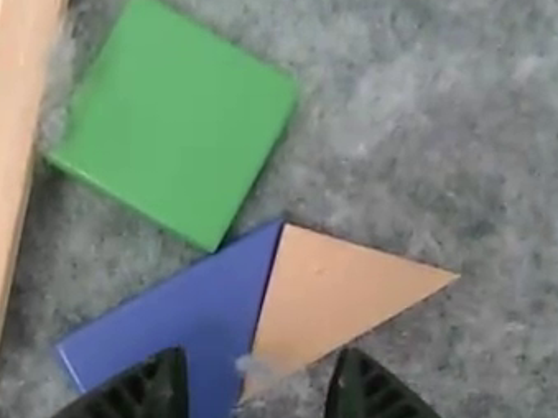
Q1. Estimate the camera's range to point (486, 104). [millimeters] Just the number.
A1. 156

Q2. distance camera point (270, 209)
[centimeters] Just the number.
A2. 14.4

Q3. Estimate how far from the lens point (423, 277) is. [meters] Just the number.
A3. 0.143

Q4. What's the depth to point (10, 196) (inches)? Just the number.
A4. 5.1

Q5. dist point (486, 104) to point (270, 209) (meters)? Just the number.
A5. 0.050

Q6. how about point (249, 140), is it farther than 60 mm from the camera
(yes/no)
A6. Yes.

